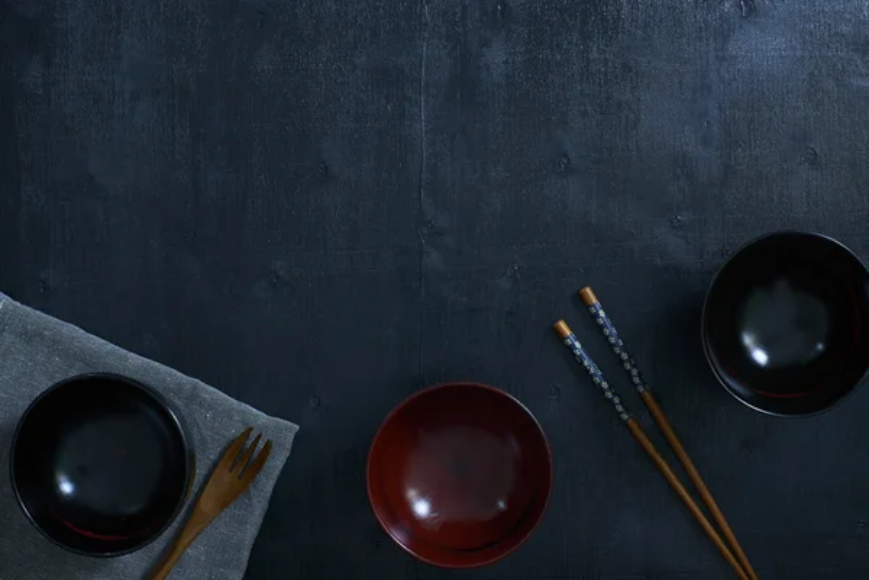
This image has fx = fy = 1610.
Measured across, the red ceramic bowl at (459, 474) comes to 118 mm.
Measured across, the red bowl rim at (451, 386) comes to 118 mm.
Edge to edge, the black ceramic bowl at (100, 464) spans 115 mm.
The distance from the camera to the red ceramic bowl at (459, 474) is 1046 mm.
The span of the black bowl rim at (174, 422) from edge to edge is 114 mm.
